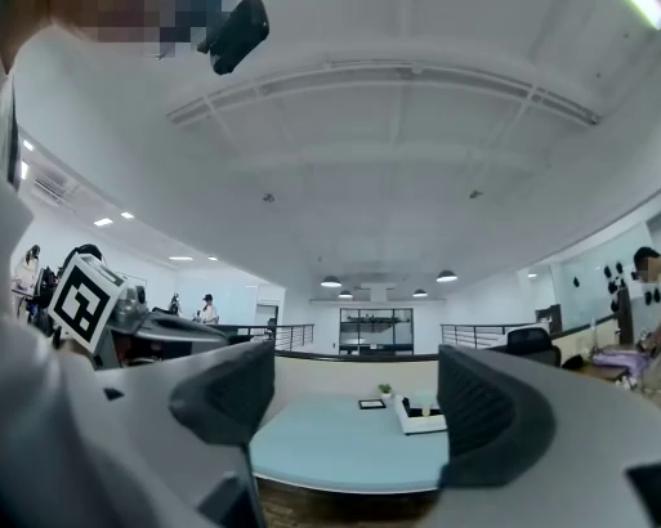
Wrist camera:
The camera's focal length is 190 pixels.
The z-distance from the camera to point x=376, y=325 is 732.7 centimetres.
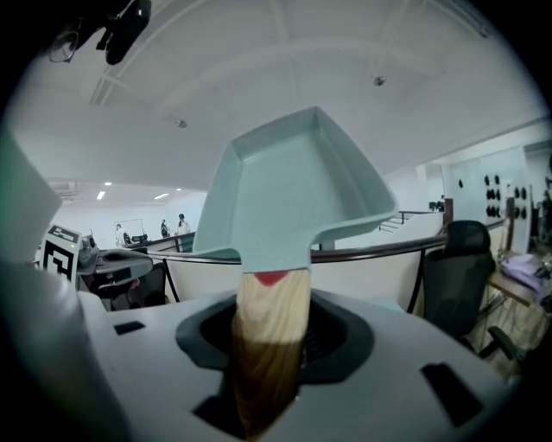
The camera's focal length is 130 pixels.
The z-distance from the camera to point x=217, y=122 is 241.4 centimetres.
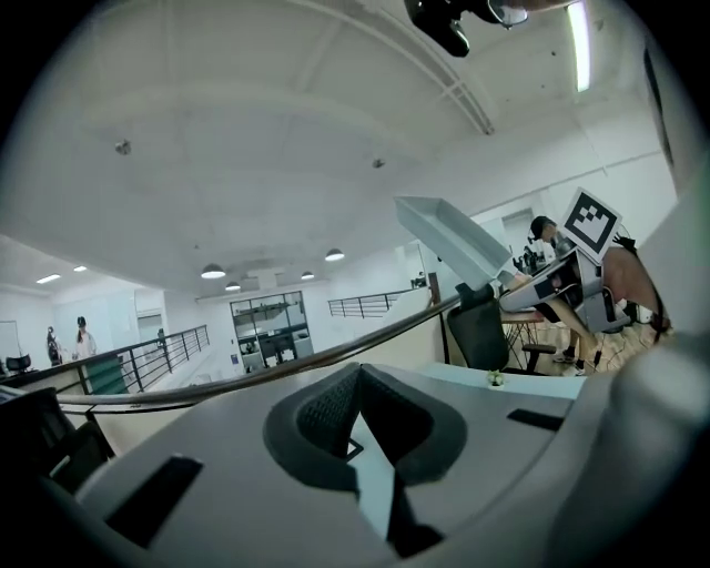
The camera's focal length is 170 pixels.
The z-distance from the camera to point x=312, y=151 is 227.4 centimetres.
